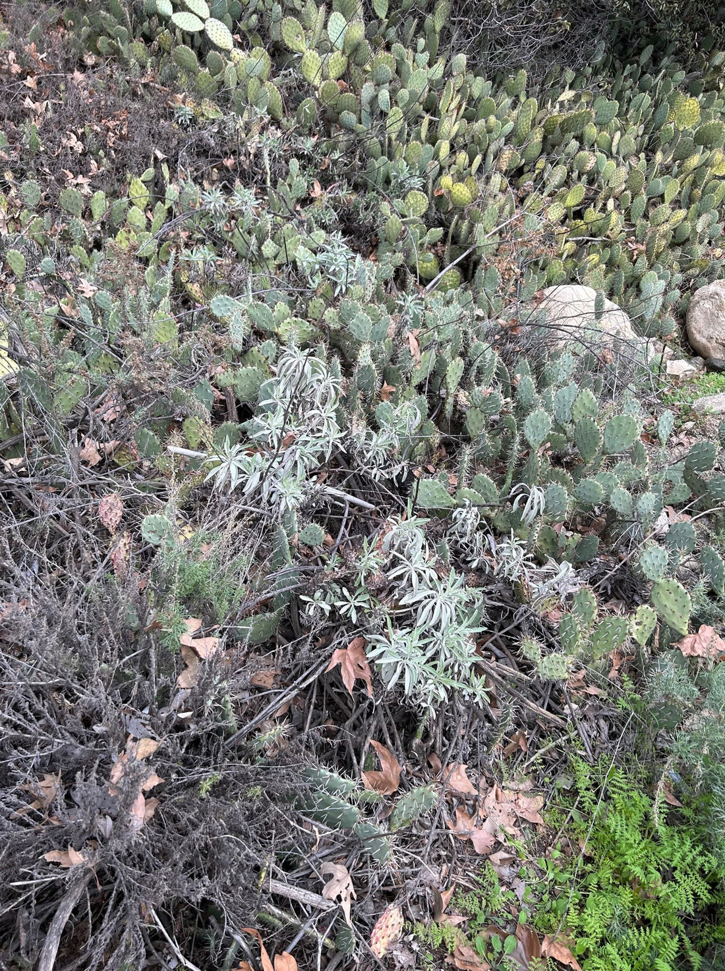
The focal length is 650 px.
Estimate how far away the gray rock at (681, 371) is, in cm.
489.1
